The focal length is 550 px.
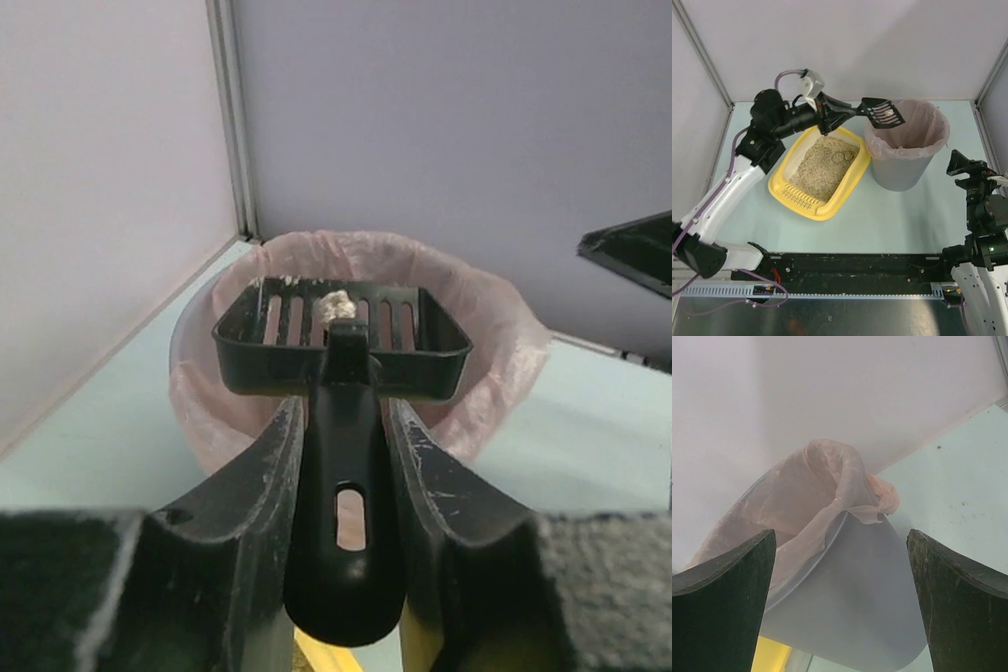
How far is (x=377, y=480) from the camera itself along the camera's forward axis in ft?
0.391

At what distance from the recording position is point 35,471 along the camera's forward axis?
2.072 feet

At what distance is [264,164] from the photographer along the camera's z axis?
88.7 cm

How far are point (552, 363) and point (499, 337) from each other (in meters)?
0.435

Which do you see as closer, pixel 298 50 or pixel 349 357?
pixel 349 357

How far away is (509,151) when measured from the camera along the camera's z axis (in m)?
0.699

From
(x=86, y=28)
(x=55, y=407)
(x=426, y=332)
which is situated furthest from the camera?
(x=55, y=407)

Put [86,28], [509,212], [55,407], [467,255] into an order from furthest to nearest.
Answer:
[467,255] → [509,212] → [55,407] → [86,28]

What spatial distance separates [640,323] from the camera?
0.774 meters

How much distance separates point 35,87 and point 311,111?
36.3 cm

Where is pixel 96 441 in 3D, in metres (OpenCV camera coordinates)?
(-0.284, 0.126, 0.658)

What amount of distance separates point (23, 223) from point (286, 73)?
40.5 centimetres

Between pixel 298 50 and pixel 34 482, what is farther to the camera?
pixel 298 50

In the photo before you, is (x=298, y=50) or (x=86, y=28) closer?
(x=86, y=28)

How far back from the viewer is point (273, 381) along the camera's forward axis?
0.204m

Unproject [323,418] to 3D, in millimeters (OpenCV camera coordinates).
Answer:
(-3, 21, 141)

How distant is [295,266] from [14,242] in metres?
0.320

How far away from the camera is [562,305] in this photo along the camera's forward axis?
31.99 inches

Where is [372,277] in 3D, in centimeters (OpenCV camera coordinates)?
(3.3, -5.1, 48.3)

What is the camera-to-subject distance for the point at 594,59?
59.3 cm

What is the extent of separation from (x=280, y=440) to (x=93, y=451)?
60.8 centimetres

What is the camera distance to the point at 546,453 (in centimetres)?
64.2
